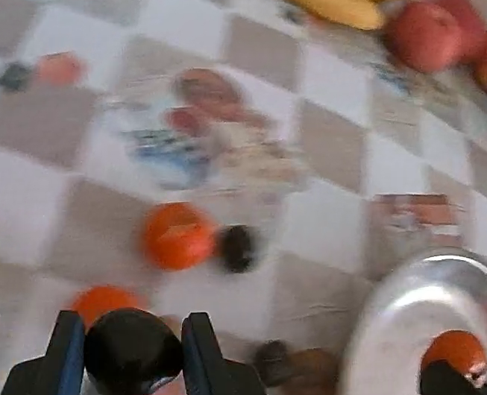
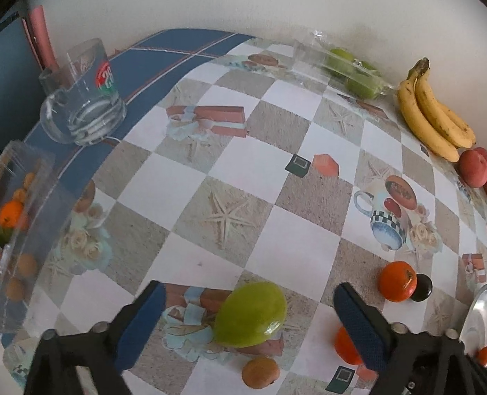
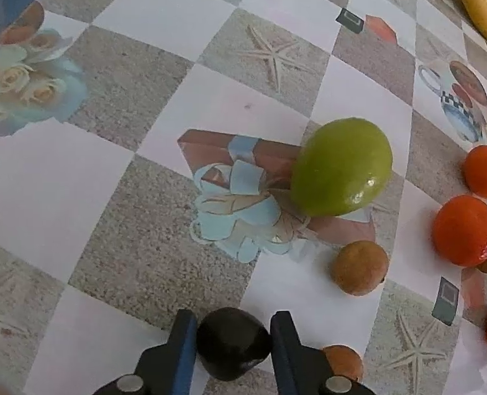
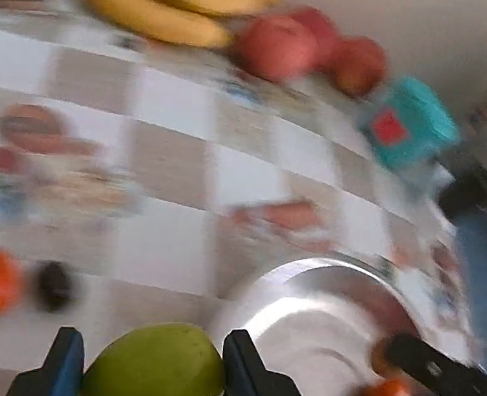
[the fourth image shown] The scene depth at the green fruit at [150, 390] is 0.099 m.
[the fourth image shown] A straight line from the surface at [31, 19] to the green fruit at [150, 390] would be 0.321 m long.
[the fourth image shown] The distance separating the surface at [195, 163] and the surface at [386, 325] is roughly 0.203 m.
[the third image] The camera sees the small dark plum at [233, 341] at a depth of 0.108 m.
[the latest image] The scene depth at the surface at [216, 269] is 0.260 m.
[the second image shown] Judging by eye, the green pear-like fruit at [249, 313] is 0.111 m from the camera.
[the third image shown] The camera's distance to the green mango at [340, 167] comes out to 0.133 m.
